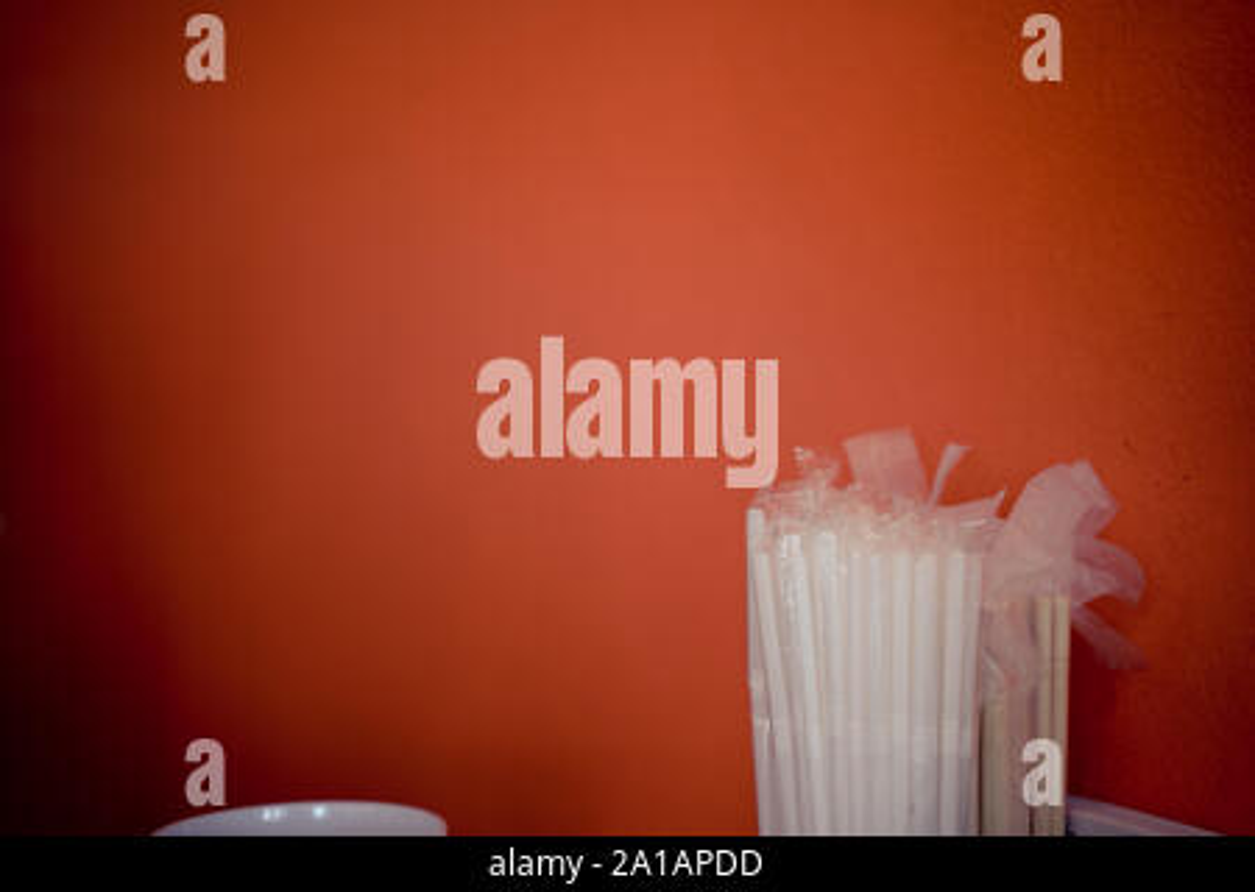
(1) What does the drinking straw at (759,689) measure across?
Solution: 0.5 centimeters
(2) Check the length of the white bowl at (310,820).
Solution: 11.7 centimeters
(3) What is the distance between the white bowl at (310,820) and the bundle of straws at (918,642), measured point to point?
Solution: 25.9 centimeters
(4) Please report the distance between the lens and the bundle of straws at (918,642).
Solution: 64.1 centimeters
